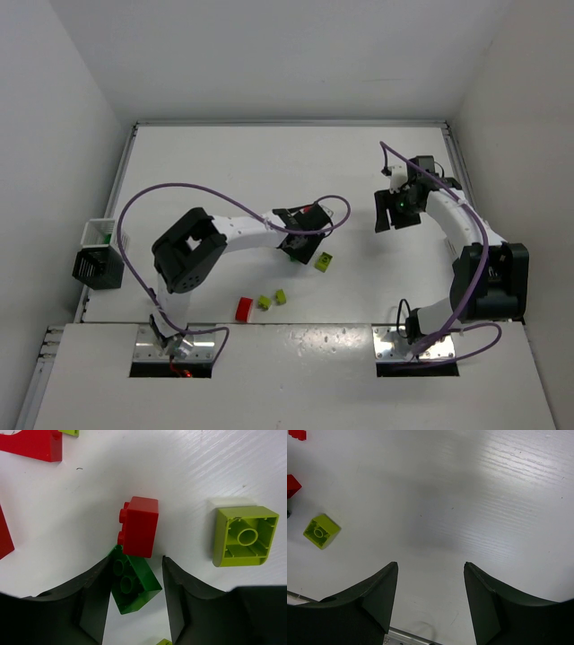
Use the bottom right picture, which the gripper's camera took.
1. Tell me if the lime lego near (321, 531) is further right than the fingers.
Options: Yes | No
No
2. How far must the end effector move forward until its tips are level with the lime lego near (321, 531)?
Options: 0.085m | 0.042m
0.085m
